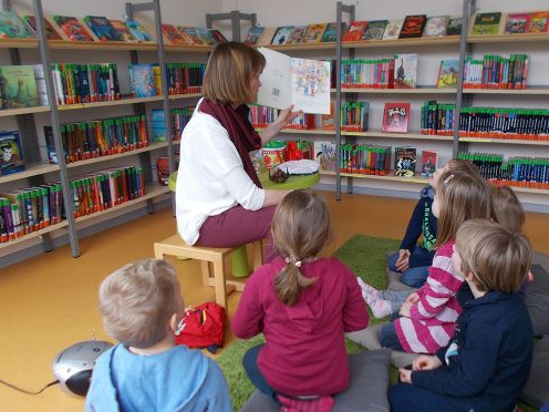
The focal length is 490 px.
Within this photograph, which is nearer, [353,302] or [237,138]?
[353,302]

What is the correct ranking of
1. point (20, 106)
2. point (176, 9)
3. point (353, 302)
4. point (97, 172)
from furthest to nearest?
point (176, 9) → point (97, 172) → point (20, 106) → point (353, 302)

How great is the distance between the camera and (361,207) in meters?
4.63

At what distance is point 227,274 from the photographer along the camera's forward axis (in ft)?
10.5

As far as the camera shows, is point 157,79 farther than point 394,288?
Yes

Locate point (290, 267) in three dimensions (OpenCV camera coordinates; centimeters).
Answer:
(5, 19, 150)

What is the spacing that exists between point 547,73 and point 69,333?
411cm

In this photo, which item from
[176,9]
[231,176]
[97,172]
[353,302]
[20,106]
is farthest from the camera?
[176,9]

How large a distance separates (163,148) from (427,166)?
256cm

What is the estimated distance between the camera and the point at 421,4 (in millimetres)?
4458

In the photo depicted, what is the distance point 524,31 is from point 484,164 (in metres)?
1.12

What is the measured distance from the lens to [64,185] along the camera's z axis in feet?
11.5

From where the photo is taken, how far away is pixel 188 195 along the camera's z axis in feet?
8.26

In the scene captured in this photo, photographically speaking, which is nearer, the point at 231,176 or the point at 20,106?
the point at 231,176

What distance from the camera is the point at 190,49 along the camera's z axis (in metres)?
4.64

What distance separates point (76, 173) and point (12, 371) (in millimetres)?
2105

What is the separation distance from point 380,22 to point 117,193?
2.81 meters

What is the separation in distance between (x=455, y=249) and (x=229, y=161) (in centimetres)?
115

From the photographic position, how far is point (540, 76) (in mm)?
4142

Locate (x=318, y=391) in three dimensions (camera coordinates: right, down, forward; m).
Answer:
(0.15, 0.62, 1.65)

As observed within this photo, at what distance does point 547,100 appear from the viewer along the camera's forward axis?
4141 mm

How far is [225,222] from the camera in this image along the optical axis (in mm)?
2458

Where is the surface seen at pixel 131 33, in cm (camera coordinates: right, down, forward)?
(-119, -143, 415)
